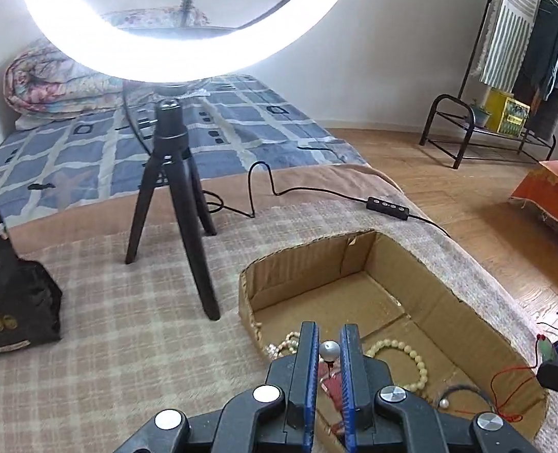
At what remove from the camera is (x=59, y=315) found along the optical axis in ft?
0.884

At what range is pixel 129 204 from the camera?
0.433 m

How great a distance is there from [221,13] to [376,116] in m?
1.157

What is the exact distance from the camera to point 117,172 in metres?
0.546

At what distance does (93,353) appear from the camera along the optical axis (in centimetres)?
24.5

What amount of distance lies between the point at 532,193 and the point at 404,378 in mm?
1544

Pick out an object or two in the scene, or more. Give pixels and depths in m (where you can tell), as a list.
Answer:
- small silvery pearl bead (330, 349)
- inline controller (387, 207): 0.475 m
- black tripod (172, 175): 0.262 m

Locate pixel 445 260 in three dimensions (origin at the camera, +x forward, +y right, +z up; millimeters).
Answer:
(397, 233, -46)

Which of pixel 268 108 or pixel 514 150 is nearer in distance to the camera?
pixel 268 108

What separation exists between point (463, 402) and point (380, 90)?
190.5cm

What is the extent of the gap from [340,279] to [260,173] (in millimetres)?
262

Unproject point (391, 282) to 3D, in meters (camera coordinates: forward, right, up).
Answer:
(0.327, 0.122, -0.061)

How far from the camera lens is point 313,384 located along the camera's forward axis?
0.268ft

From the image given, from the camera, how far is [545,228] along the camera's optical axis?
1.215m

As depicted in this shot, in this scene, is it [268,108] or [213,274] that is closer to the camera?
[213,274]

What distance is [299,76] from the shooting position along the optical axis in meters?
1.566

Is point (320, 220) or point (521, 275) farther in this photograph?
point (521, 275)

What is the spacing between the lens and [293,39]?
0.226 m
